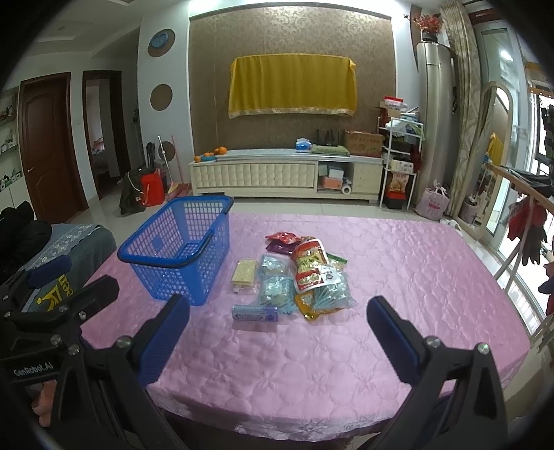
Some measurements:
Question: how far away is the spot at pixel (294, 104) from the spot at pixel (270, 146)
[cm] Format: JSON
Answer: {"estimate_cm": 46}

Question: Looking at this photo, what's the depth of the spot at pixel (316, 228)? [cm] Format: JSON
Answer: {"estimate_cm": 57}

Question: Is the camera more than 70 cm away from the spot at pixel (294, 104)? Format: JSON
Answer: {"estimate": true}

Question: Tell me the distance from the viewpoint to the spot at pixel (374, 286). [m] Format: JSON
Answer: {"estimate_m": 0.38}

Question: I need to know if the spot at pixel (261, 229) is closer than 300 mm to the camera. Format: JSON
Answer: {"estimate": false}

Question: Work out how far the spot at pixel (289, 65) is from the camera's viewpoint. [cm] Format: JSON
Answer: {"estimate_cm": 135}

